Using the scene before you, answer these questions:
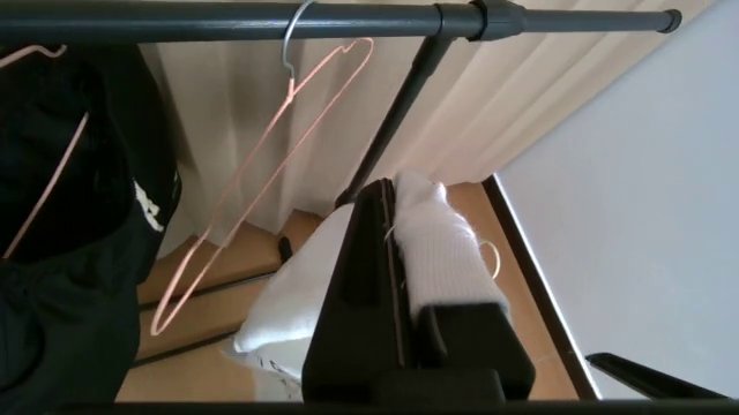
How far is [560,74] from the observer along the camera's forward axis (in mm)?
1000

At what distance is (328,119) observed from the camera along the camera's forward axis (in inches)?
35.84

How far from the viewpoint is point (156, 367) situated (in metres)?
1.163

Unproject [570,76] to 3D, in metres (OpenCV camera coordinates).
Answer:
(0.556, -0.360, 1.020)

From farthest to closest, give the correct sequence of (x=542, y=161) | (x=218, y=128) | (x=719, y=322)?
(x=542, y=161)
(x=719, y=322)
(x=218, y=128)

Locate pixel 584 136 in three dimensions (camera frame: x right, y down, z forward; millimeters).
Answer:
(724, -239, 1245)

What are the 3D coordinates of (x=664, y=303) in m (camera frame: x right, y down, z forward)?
(0.913, 0.295, 1.145)

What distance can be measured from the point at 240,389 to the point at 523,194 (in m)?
1.288

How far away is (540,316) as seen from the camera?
161.5 centimetres

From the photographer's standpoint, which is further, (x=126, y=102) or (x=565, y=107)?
(x=565, y=107)

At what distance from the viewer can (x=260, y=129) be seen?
831 mm

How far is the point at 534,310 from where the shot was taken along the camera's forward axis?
1.618 meters

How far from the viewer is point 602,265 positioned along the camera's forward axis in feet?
4.305

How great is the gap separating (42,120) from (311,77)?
434mm

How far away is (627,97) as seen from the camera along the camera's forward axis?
1.085 meters

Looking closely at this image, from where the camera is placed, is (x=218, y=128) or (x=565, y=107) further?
(x=565, y=107)

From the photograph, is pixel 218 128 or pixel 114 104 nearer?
pixel 114 104

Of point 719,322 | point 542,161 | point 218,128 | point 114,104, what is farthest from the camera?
point 542,161

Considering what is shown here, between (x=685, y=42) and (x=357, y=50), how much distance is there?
0.836 metres

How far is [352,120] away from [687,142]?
884 millimetres

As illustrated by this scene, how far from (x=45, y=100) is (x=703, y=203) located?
1353 mm

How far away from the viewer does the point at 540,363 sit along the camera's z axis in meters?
1.519

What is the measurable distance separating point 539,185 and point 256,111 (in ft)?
3.755
